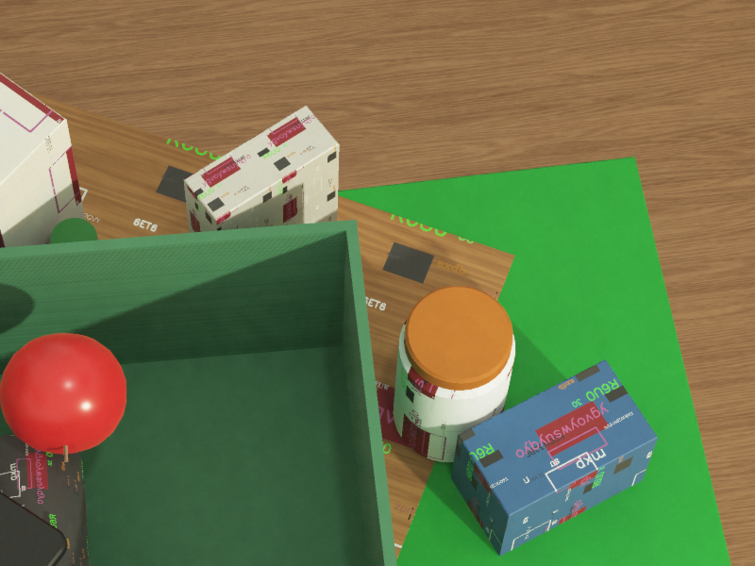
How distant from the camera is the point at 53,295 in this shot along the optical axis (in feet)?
4.52

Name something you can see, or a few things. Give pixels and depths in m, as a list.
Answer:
- jar [451,368]: 1.345 m

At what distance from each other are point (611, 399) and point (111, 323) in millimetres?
333

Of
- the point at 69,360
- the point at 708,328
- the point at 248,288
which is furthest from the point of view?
the point at 708,328

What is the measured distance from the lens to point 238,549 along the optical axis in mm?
1419

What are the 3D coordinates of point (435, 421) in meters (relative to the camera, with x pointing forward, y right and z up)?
(1.392, 0.038, -0.090)

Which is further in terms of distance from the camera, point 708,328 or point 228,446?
point 708,328

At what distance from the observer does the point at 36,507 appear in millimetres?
1308

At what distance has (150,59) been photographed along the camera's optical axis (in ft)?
8.86

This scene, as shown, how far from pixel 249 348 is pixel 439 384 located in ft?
0.60

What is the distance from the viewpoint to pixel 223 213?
1.34 metres

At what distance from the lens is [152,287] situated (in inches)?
54.40

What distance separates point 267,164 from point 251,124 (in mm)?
1311

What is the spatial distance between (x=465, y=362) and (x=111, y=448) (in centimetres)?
26.4

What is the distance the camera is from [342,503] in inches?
56.55

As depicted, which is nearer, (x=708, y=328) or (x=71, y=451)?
(x=71, y=451)

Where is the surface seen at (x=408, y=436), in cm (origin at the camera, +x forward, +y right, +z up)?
(144.1, 2.1, -10.3)

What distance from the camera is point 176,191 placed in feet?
5.07
